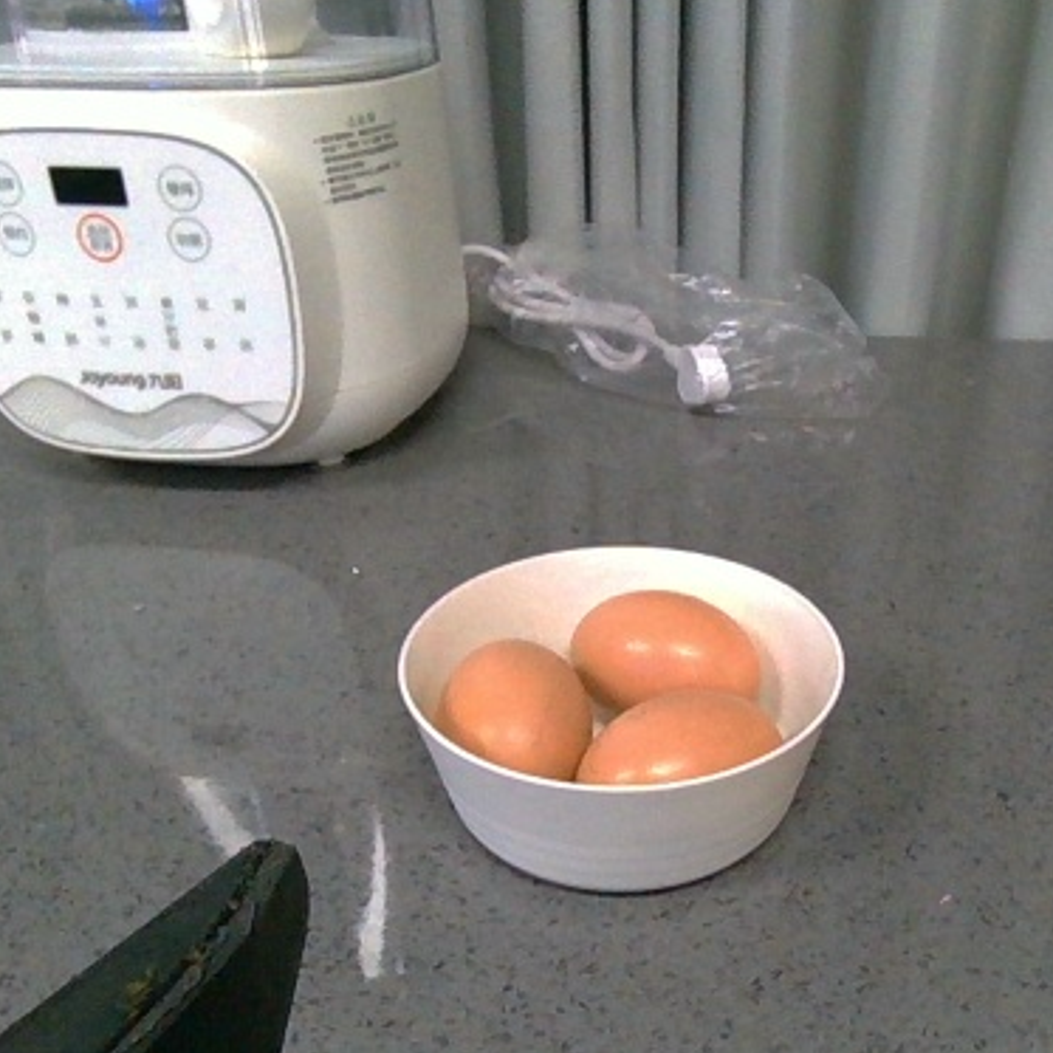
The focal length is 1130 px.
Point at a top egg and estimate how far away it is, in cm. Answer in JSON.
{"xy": [650, 642], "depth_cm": 32.5}
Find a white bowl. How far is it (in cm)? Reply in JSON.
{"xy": [619, 839], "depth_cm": 27.0}
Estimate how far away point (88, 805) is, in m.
0.319
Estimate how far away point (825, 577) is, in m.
0.441
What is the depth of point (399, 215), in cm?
48.4
